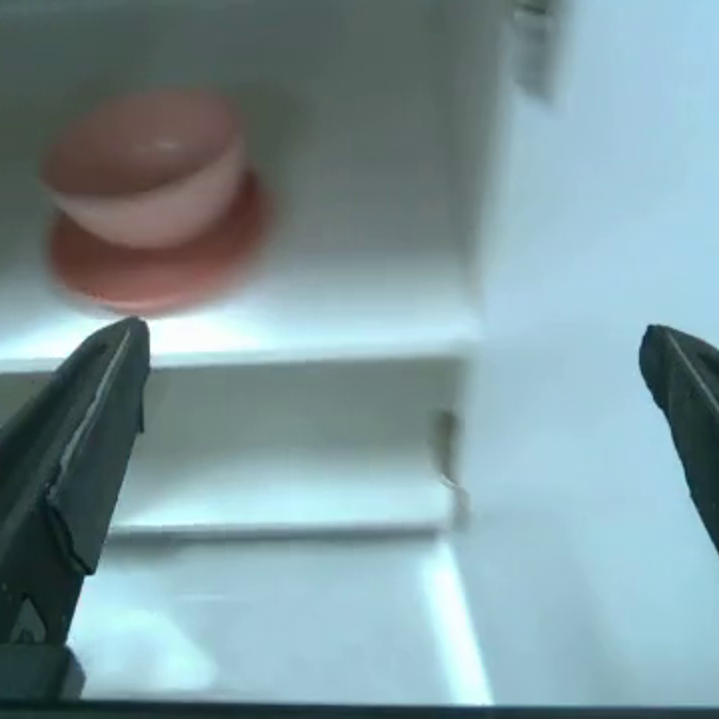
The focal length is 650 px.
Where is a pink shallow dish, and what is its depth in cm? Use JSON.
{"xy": [138, 280], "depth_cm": 45.7}
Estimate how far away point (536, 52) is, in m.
0.252
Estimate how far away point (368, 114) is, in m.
0.608
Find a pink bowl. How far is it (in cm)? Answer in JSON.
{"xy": [146, 162], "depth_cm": 51.5}
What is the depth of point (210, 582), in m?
0.760
